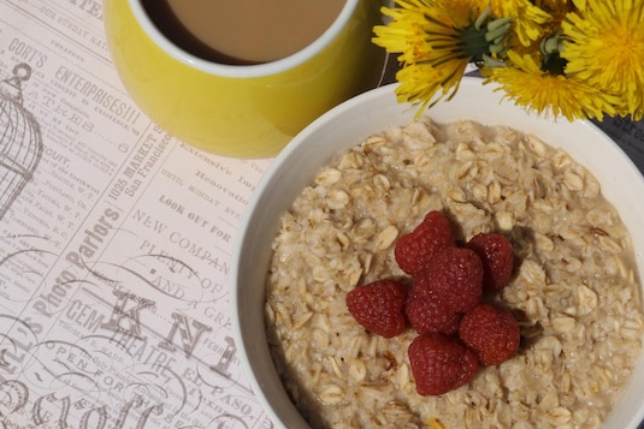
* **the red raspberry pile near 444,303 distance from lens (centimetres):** 44.3
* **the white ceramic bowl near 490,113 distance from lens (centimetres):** 48.5
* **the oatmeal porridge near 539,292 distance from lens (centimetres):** 46.7
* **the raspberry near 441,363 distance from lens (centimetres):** 44.1
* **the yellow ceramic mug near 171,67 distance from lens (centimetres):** 44.8
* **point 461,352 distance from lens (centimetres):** 44.8
